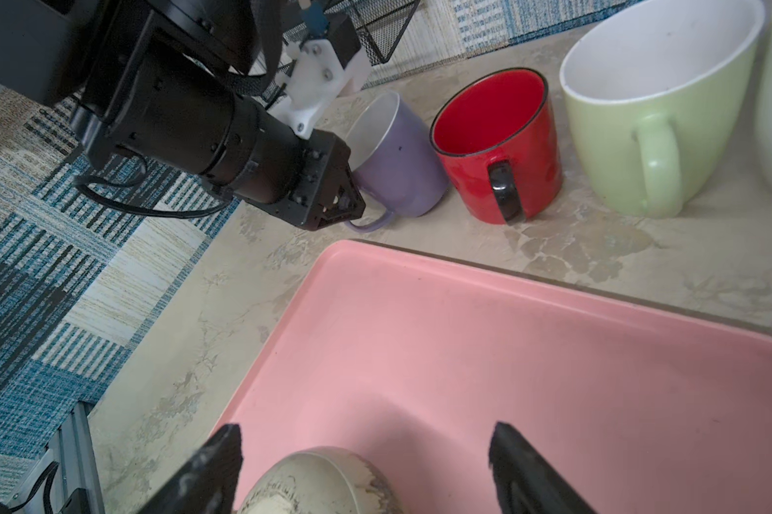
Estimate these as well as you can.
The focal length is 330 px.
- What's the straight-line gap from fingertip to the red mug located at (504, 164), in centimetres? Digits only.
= 19.2
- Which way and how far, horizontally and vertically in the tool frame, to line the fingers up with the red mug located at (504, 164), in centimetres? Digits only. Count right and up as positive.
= (9.5, 4.0)
